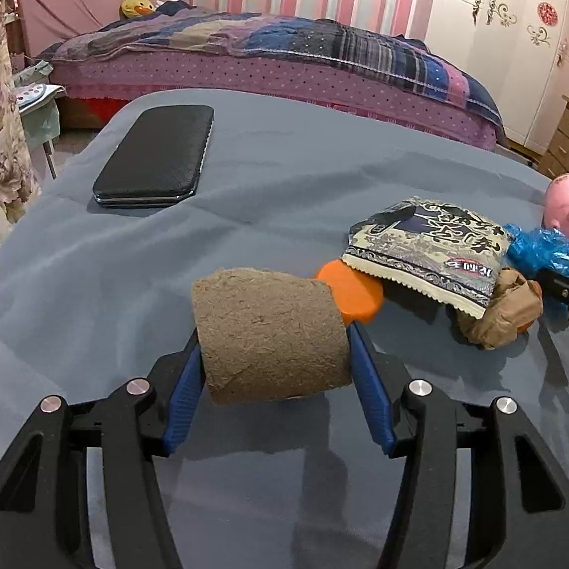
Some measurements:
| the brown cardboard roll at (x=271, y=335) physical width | 5.3 centimetres. |
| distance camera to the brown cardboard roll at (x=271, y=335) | 10.5 centimetres. |
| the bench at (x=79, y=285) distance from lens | 14.5 centimetres. |
